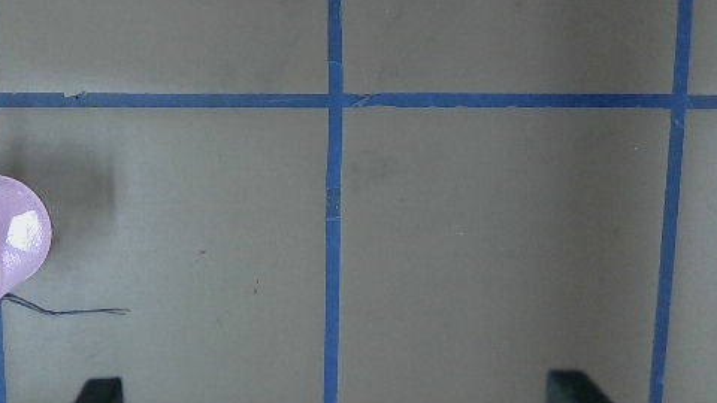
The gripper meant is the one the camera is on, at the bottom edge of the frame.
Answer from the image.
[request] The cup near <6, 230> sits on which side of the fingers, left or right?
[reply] Pretty sure it's left.
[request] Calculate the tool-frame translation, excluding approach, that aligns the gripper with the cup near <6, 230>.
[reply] Shift 18.7 centimetres to the left and 2.5 centimetres down.
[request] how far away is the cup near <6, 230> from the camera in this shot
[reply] Close to 44.0 centimetres.
